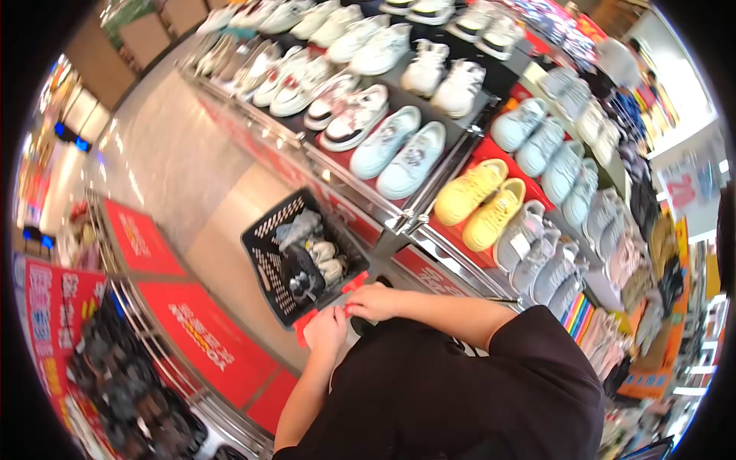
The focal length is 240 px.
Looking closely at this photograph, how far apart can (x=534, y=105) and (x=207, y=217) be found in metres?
1.935

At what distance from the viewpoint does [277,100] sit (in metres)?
0.608

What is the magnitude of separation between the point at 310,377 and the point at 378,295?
236 mm

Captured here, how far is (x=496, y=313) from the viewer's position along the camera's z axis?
353 mm

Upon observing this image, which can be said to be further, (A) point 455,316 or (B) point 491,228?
(B) point 491,228

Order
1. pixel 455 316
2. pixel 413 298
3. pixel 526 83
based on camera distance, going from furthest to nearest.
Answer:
pixel 526 83
pixel 413 298
pixel 455 316

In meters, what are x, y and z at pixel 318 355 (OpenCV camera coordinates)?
(-0.107, 0.265, 0.441)

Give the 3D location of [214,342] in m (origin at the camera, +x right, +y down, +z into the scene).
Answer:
(-0.711, 0.504, 0.824)

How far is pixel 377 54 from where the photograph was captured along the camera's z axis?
526 millimetres

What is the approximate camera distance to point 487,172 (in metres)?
0.535

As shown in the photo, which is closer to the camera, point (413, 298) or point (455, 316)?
point (455, 316)

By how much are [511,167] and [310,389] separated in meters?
0.747

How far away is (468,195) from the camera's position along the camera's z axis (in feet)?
1.791

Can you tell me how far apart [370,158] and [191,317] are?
104.7cm

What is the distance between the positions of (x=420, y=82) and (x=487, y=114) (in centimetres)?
48.4

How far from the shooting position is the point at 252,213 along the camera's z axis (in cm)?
144.8

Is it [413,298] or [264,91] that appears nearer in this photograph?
[413,298]

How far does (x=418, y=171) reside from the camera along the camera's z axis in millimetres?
567

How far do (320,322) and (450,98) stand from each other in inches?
24.64

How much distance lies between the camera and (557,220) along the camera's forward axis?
561 millimetres

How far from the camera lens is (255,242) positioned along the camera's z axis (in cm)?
98.0

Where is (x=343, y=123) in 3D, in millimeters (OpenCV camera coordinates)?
(-66, -280, 576)

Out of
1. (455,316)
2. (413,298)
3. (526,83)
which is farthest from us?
(526,83)
